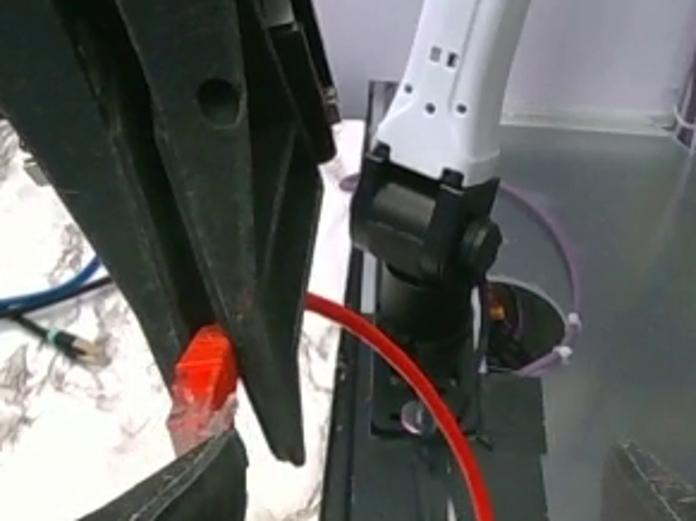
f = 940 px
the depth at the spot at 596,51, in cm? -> I'd estimate 83.9 cm.
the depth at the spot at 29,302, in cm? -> I'd estimate 66.9 cm.
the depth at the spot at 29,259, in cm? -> I'd estimate 71.5 cm.
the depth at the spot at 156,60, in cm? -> I'd estimate 18.0 cm.
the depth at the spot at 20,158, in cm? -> I'd estimate 80.2 cm.
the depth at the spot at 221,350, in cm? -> I'd estimate 19.3 cm.
